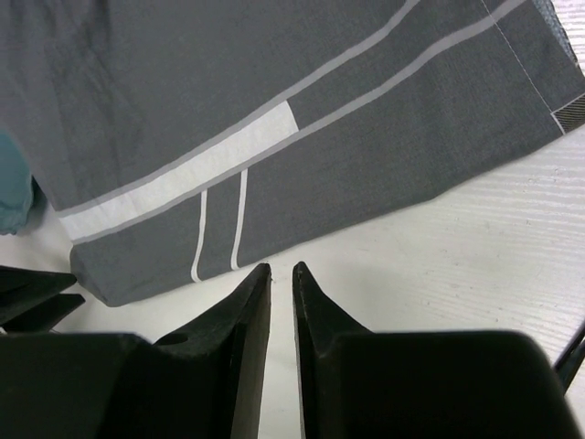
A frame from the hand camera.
what is distance of the surface at (x=504, y=326) to the camera
[millimeters] A rough figure will do. Just the number.
225
What is the distance between the camera and the surface at (x=508, y=277) in millimeters? A rough figure will do. Just the number.
220
Which is farther away in this picture, the surface at (x=558, y=175) or the surface at (x=105, y=323)?
surface at (x=105, y=323)
What's the depth of the surface at (x=119, y=186) in this frame in millimeters? A rough figure will do. Just the number.
387
